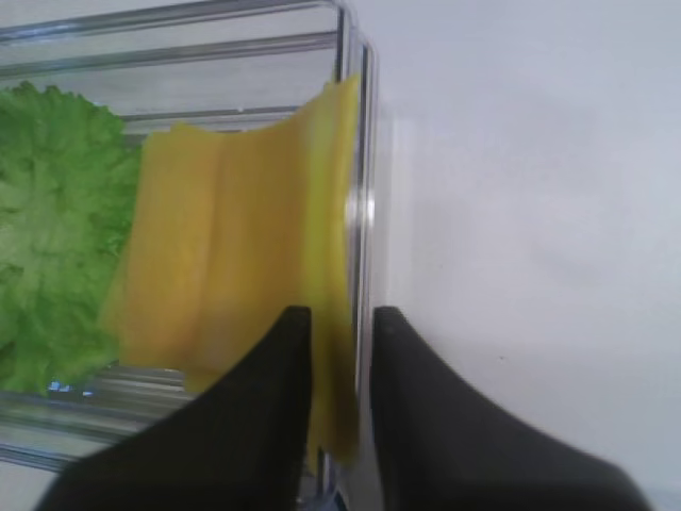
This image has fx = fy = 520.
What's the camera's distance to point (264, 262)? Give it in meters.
0.159

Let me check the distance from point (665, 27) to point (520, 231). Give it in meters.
0.081

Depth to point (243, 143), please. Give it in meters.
0.173

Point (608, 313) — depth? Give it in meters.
0.171

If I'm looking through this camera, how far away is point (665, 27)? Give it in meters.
0.172

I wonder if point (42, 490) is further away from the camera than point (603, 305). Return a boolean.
True

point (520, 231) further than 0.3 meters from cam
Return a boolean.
False

